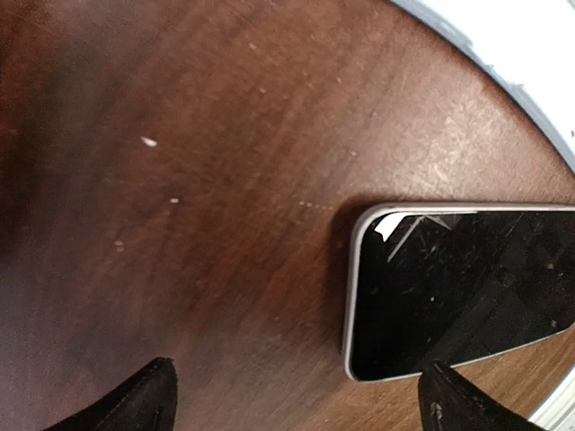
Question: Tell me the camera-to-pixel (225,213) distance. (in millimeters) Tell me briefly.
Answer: Measured from the camera, pixel (225,213) is 97 mm away.

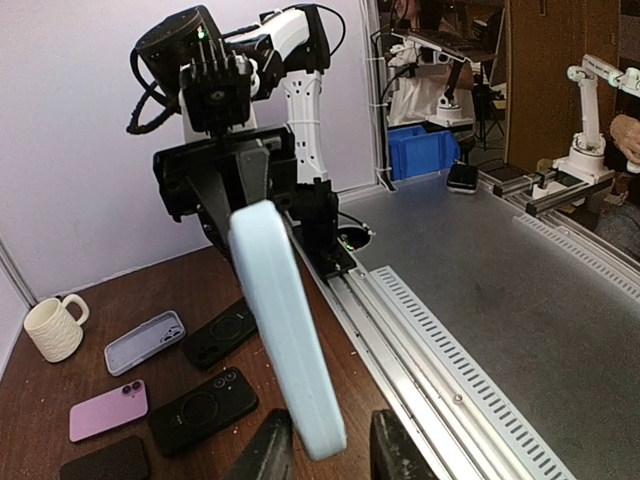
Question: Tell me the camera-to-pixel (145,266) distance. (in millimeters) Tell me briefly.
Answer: Measured from the camera, pixel (145,266) is 748 mm away.

